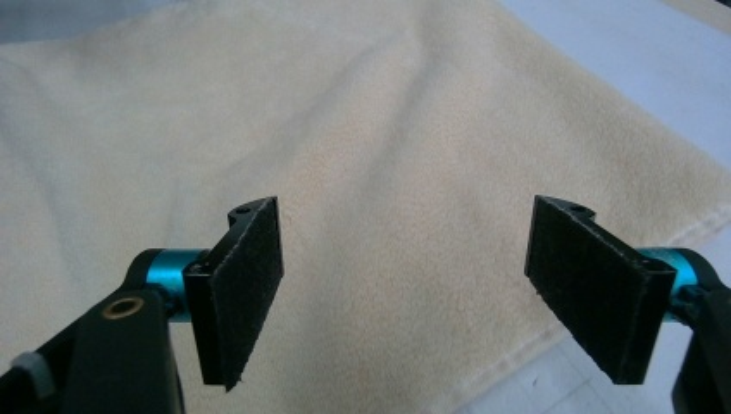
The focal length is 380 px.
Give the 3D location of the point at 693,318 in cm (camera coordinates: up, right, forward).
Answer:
(-1.9, 5.7, 6.5)

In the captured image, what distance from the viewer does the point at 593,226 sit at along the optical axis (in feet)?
0.272

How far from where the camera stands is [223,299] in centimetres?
7.2

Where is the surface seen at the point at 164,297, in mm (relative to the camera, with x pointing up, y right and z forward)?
(-18, -39, 72)

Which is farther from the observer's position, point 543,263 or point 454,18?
point 454,18

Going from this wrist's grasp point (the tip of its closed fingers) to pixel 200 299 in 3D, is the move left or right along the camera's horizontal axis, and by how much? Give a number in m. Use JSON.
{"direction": "left", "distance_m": 0.039}

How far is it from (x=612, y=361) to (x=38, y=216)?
26.3 centimetres

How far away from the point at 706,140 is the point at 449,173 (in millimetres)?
152

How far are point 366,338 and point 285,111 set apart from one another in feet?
0.497

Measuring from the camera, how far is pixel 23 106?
253mm

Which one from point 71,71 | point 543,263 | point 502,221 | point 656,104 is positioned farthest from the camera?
point 71,71

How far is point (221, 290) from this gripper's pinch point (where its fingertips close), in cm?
5.5

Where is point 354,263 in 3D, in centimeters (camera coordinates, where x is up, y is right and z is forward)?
(-2.7, -0.5, 18.0)

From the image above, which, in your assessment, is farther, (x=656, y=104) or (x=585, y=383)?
(x=656, y=104)

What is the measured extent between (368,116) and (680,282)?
0.615 ft

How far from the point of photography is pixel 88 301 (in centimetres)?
17.5

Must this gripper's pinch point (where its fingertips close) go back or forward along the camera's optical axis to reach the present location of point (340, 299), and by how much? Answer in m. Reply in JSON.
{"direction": "forward", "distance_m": 0.058}

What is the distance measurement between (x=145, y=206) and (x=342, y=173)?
0.109m

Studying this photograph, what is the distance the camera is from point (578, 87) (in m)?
0.242

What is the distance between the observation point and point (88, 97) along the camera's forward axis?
10.08 inches

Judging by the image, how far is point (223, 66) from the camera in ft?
0.883

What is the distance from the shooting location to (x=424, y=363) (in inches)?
6.08

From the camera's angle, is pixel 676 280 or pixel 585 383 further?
pixel 585 383

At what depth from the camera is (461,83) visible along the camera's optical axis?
0.812 ft

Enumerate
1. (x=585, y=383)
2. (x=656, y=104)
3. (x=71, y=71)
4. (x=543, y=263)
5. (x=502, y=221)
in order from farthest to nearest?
(x=71, y=71) → (x=656, y=104) → (x=502, y=221) → (x=585, y=383) → (x=543, y=263)

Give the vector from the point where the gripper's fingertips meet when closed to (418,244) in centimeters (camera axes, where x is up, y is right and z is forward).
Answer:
(-1.2, 1.7, 7.3)

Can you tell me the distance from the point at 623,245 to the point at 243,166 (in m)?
0.189
